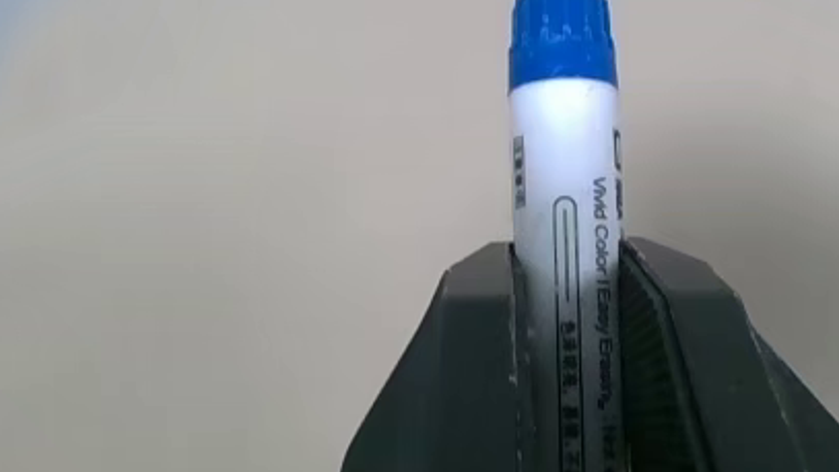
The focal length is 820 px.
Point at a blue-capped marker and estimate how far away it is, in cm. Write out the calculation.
Pixel: (563, 52)
Endpoints: (523, 270), (618, 265)
Size in the image = √((618 − 523)² + (270 − 265)²) = 95 px
Physical size ≈ 1.1 cm
Depth = focal length × physical size / size in the image = 820 × 1.1 / 95 = 9.5 cm
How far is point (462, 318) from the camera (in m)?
0.07
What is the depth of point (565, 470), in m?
0.09
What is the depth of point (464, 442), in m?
0.06
